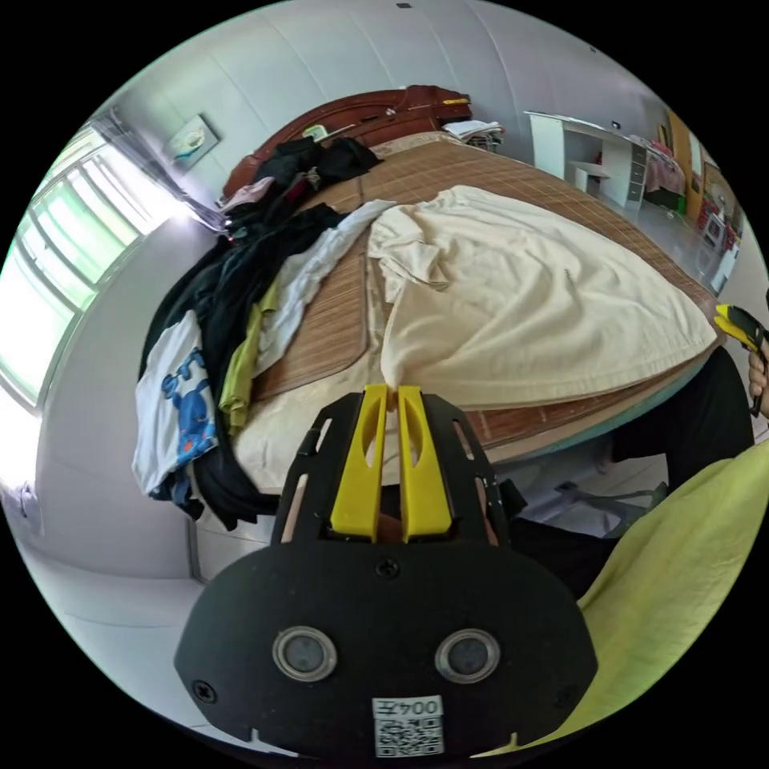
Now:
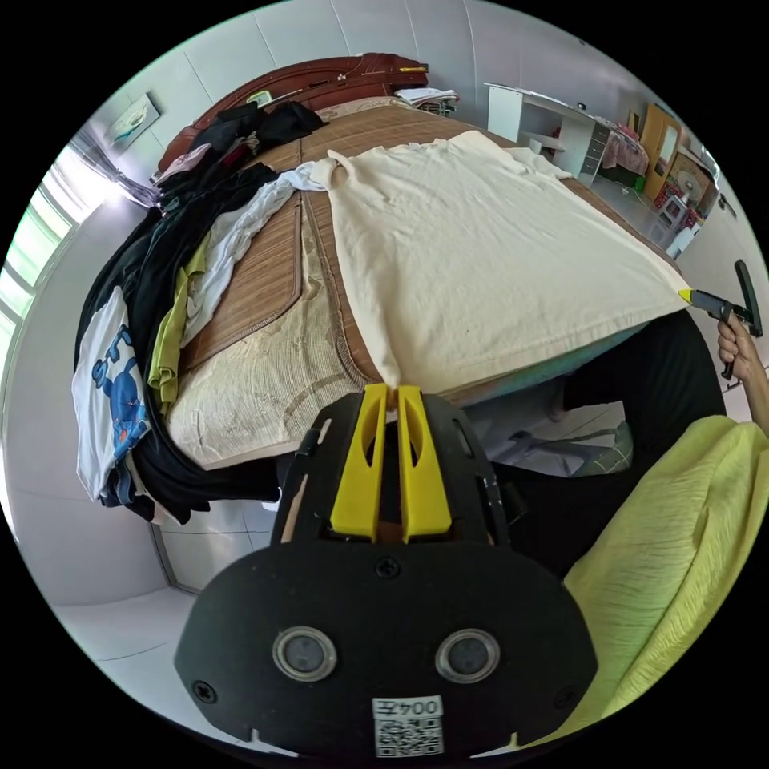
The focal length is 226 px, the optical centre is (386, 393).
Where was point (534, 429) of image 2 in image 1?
[581, 481]
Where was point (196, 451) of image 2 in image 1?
[257, 473]
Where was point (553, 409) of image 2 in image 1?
[601, 460]
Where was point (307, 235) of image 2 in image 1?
[372, 286]
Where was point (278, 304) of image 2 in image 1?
[346, 355]
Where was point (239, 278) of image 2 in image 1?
[308, 321]
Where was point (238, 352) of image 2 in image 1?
[308, 393]
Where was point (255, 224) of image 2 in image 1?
[323, 269]
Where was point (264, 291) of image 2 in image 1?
[333, 339]
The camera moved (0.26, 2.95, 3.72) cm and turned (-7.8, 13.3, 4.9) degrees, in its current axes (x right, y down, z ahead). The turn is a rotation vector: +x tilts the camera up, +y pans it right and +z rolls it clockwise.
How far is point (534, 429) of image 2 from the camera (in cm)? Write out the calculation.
In image 1: (581, 481)
Lens distortion: too large to triangulate
Depth ≈ 80.0 cm
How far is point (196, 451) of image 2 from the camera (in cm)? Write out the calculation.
In image 1: (257, 473)
Lens distortion: too large to triangulate
Depth ≈ 27.2 cm
